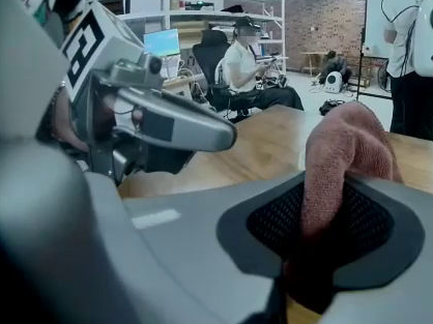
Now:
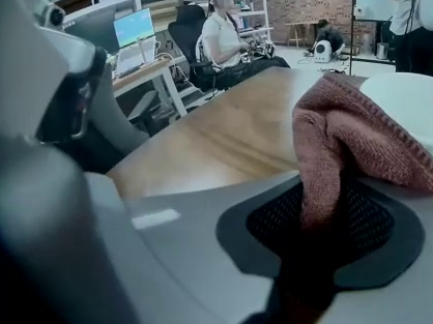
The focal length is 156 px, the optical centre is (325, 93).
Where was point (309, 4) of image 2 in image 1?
[324, 36]
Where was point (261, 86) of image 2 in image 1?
[265, 122]
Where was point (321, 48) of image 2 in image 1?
[332, 78]
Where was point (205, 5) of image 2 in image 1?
[228, 31]
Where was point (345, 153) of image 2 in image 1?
moved
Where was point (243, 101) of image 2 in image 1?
[250, 134]
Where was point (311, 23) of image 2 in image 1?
[325, 53]
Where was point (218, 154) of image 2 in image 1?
[227, 171]
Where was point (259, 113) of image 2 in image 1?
[260, 145]
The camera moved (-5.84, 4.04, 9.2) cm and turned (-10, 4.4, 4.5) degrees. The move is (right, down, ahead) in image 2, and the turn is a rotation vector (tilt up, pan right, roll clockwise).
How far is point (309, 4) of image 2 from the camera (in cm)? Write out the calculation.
Same point in image 1: (324, 36)
Lens distortion: too large to triangulate
Depth ≈ 389.1 cm
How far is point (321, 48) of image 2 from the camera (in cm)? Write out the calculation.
Same point in image 1: (332, 78)
Lens distortion: small
With the camera's turn undone = (332, 78) rotated by (10, -4.4, -4.5) degrees = (318, 50)
Disparity in x = 318 − 321 = -3 px, too small to triangulate
Depth ≈ 286.7 cm
